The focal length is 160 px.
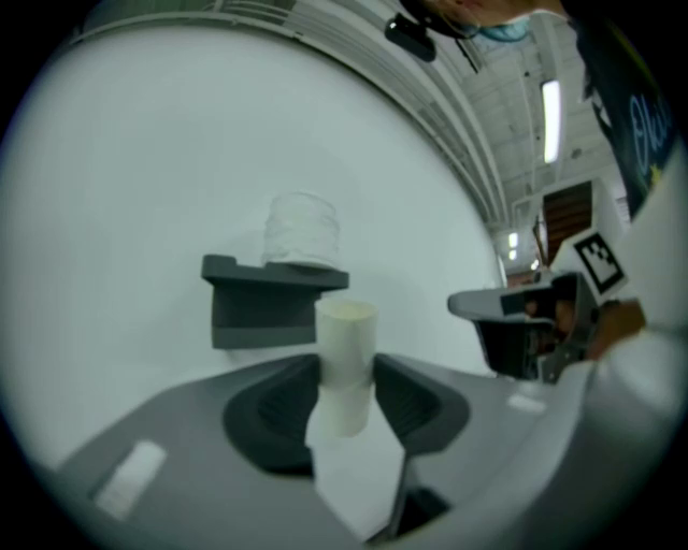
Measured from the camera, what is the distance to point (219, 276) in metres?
0.12

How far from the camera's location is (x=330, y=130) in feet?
1.26

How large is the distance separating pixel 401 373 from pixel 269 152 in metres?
0.40

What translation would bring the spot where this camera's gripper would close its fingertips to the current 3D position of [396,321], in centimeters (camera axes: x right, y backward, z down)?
(10.8, -25.2, 5.8)

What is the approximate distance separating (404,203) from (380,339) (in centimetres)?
42.5

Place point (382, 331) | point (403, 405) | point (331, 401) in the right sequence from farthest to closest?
point (382, 331) > point (331, 401) > point (403, 405)

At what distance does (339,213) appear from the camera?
13.06 inches

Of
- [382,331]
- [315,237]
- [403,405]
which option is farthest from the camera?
[382,331]

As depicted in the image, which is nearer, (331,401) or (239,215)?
(331,401)

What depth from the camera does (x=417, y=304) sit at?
0.42 m

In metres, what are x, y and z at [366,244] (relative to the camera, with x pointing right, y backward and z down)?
(0.044, -0.357, -0.067)

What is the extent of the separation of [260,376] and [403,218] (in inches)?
19.95

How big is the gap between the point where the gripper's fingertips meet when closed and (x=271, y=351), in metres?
0.17

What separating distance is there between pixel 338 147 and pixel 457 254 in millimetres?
684

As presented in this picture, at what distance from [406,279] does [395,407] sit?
14.51 inches

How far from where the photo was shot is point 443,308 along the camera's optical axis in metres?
0.51

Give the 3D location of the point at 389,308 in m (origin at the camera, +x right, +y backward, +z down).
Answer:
(0.098, -0.357, 0.079)

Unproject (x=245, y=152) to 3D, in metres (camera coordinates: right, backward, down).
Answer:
(-0.192, -0.236, -0.234)

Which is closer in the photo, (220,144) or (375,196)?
(220,144)

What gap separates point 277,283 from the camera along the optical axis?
6.34 inches

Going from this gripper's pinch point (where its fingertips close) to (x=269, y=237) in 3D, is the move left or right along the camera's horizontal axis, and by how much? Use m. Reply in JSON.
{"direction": "left", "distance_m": 0.098}

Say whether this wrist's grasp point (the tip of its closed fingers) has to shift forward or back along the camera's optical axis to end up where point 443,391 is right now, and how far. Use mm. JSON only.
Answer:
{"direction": "back", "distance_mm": 62}

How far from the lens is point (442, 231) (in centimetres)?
62.7

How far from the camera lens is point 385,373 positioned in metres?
0.09

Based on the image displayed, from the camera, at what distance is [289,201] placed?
0.18m

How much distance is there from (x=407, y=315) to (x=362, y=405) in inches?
12.81

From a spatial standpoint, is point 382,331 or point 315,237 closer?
point 315,237
